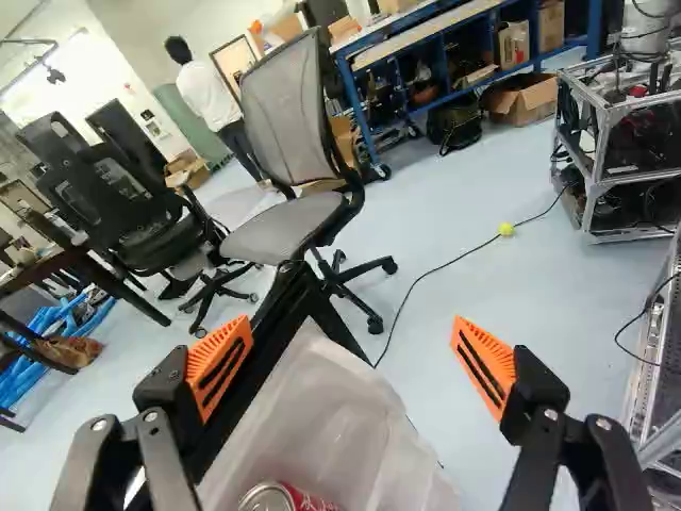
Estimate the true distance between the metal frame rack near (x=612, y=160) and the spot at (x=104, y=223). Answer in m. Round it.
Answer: Roughly 2.20 metres
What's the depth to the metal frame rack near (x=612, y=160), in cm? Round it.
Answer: Roughly 80 centimetres
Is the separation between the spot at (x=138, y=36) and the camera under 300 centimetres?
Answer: No
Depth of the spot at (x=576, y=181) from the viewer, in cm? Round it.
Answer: Roughly 112 centimetres
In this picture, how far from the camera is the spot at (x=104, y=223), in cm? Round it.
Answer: Roughly 131 centimetres
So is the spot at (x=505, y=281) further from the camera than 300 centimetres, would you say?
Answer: No
